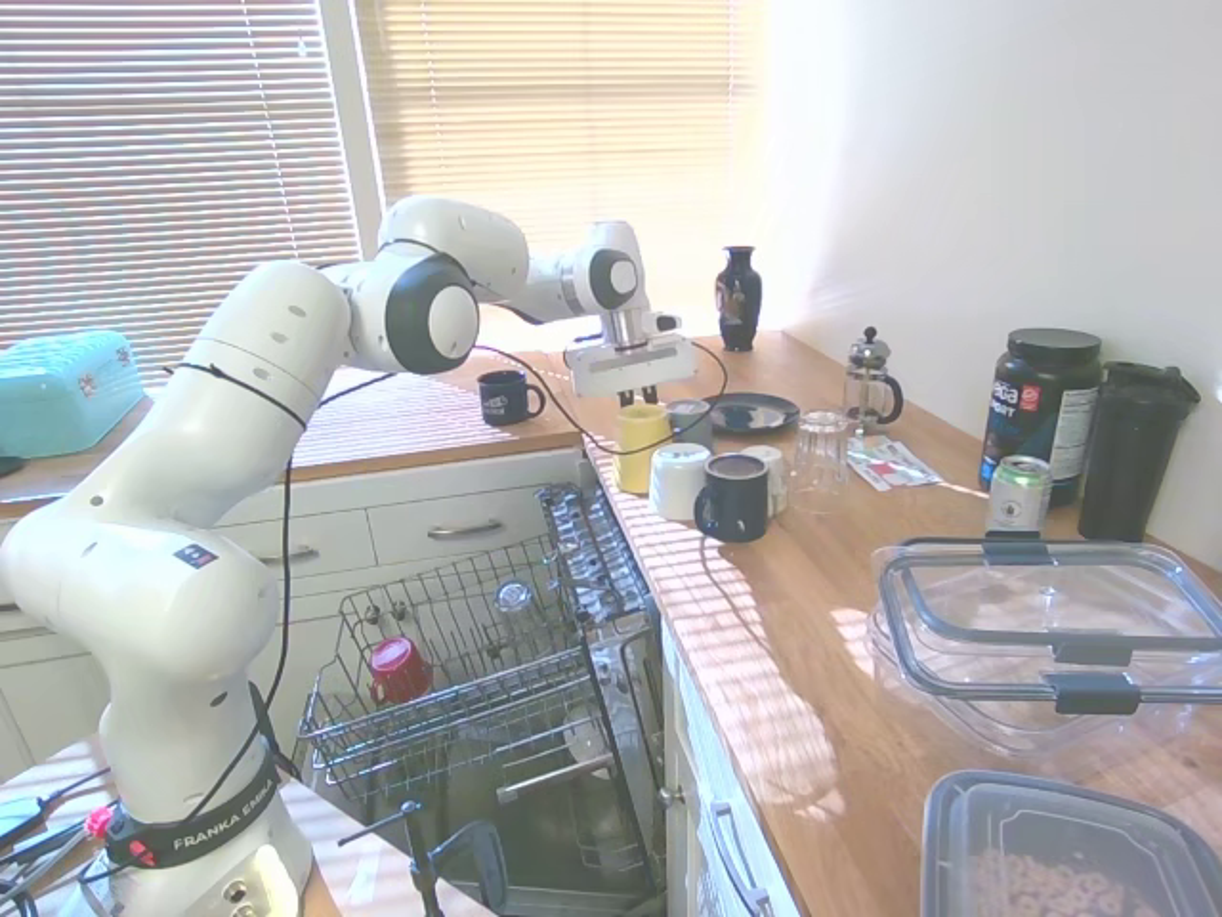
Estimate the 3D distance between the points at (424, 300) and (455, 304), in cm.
3.1
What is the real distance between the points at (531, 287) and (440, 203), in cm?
30.1
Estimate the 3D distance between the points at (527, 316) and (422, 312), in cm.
43.0
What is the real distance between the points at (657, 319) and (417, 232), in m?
0.470
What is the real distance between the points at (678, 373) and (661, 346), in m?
0.051
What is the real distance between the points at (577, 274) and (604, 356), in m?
0.166
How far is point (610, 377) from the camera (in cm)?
116.9
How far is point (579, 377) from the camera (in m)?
1.164
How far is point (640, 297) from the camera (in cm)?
113.0
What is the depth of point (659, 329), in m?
1.141
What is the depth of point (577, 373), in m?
1.163
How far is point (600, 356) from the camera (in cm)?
115.9
